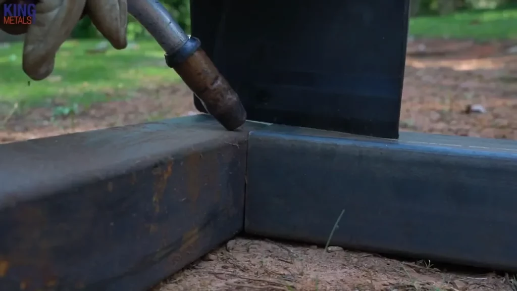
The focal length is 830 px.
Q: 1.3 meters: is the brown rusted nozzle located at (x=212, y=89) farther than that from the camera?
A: Nope
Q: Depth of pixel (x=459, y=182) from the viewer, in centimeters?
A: 55.1
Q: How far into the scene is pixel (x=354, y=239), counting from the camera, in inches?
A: 23.0
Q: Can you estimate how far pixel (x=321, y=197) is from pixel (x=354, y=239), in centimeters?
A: 3.7
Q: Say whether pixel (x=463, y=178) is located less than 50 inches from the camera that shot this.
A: Yep
